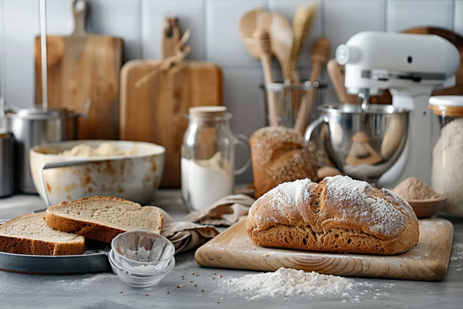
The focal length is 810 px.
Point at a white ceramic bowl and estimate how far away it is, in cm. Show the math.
Pixel: (96, 171)
Edge pixels: (31, 172), (163, 169)
Apparent size = sqrt((163 - 31)^2 + (172 - 169)^2) = 132 px
Real size: about 23.2 cm
Depth = focal length * real size / apparent size = 810 * 23.2 / 132 = 142.4 cm
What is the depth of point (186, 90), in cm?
166.8
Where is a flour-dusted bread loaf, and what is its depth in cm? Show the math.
Pixel: (334, 217)
Edge pixels: (249, 213), (417, 223)
Apparent size = sqrt((417 - 249)^2 + (223 - 213)^2) = 168 px
Real size: about 24.0 cm
Depth = focal length * real size / apparent size = 810 * 24.0 / 168 = 115.7 cm
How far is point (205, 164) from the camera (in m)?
1.46
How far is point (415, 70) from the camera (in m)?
1.47
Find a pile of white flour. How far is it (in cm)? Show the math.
Pixel: (289, 284)
Edge pixels: (220, 284), (352, 283)
Apparent size = sqrt((352 - 220)^2 + (284 - 283)^2) = 132 px
Real size: about 17.7 cm
Depth = focal length * real size / apparent size = 810 * 17.7 / 132 = 108.6 cm
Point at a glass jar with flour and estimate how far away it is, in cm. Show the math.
Pixel: (210, 157)
Edge pixels: (203, 208), (215, 106)
Apparent size = sqrt((215 - 203)^2 + (208 - 106)^2) = 103 px
Real size: about 18.5 cm
Depth = focal length * real size / apparent size = 810 * 18.5 / 103 = 145.5 cm
